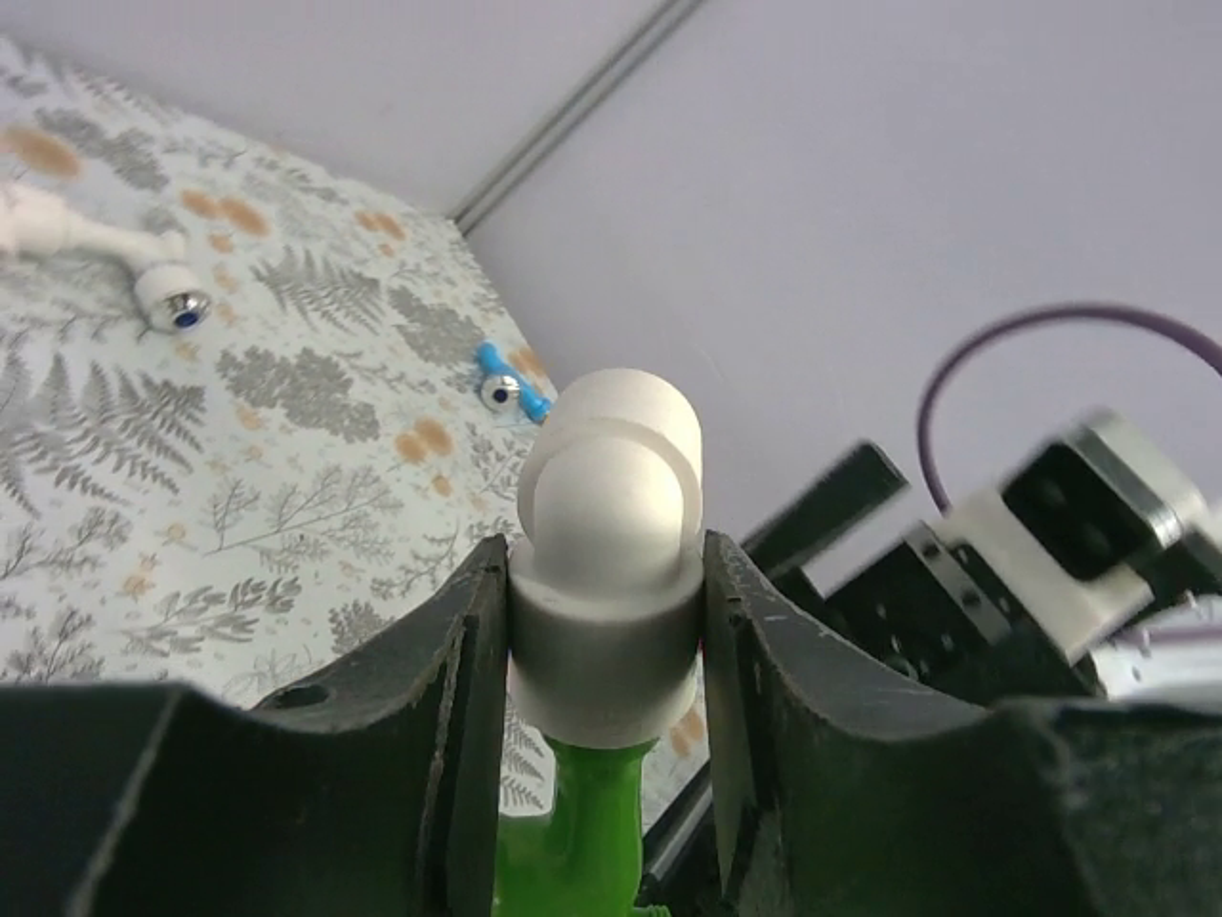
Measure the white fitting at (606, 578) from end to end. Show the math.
Physical span ≈ 7.0 cm
Edges: (606, 371), (606, 747)
Span in pixels = 747 − 371 = 376 px
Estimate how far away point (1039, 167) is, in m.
0.74
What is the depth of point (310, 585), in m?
0.45
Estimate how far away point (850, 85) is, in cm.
80.8
